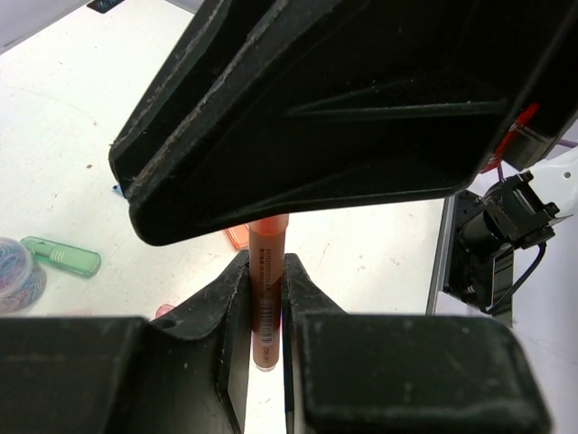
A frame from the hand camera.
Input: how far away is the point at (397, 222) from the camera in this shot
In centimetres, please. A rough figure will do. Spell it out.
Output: fifty-four centimetres
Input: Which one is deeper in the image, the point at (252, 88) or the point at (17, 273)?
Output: the point at (17, 273)
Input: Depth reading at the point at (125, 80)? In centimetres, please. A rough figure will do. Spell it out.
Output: fifty-four centimetres
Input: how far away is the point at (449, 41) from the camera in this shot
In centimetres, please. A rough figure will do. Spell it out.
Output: seven centimetres
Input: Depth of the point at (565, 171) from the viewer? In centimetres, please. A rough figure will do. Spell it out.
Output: thirty-nine centimetres
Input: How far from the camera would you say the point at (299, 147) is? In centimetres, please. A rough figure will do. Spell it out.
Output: eight centimetres
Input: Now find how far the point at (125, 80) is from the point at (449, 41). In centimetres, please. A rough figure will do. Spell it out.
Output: fifty-seven centimetres
